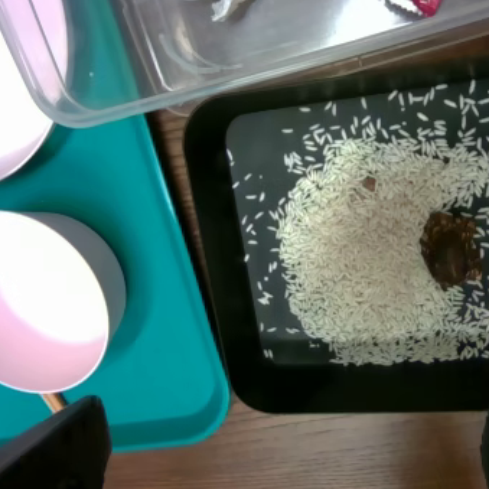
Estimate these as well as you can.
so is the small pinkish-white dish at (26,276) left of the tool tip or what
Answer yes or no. yes
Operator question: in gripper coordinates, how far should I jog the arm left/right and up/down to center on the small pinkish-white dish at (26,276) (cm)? 18.4 cm left, 7.6 cm down
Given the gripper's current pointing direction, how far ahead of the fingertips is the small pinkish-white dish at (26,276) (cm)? 21.0 cm
